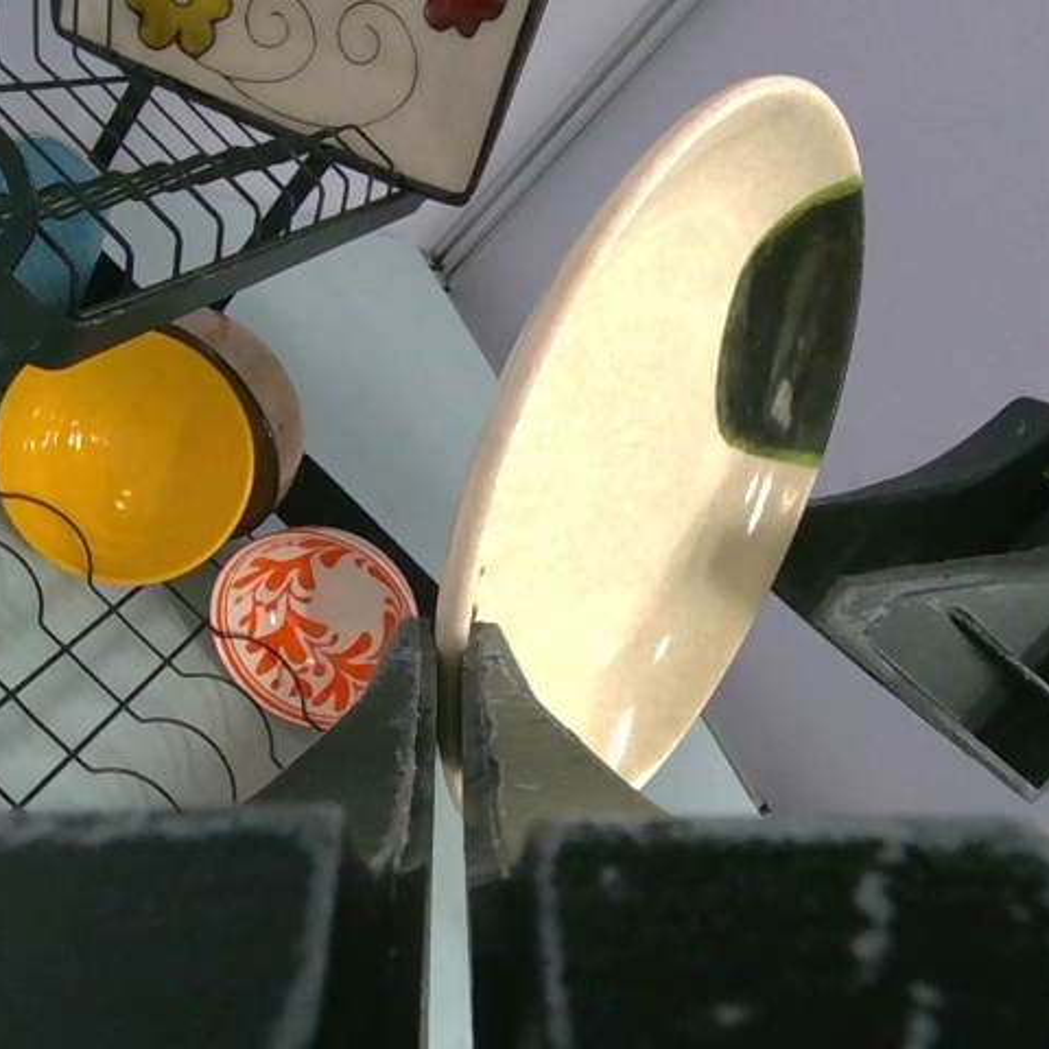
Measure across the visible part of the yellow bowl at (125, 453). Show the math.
Physical size ≈ 12.7 cm
Opposite edges: (2, 501), (250, 430)
Size in the image = sqrt((250 - 2)^2 + (501 - 430)^2) = 258 px
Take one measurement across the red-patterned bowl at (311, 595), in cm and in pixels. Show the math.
Physical size ≈ 9.9 cm
Opposite edges: (250, 692), (355, 537)
Size in the image = sqrt((355 - 250)^2 + (692 - 537)^2) = 187 px
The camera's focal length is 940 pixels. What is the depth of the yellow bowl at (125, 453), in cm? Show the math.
Depth = focal length * physical size / size in the image = 940 * 12.7 / 258 = 46.3 cm
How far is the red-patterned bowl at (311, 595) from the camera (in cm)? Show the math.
Depth = focal length * physical size / size in the image = 940 * 9.9 / 187 = 49.8 cm
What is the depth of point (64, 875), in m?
0.03
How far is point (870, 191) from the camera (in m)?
0.78
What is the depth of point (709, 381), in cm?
20.4
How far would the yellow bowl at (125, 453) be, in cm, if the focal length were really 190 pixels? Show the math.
Depth = focal length * physical size / size in the image = 190 * 12.7 / 258 = 9.4 cm
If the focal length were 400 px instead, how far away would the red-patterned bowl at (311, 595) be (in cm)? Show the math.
Depth = focal length * physical size / size in the image = 400 * 9.9 / 187 = 21.2 cm
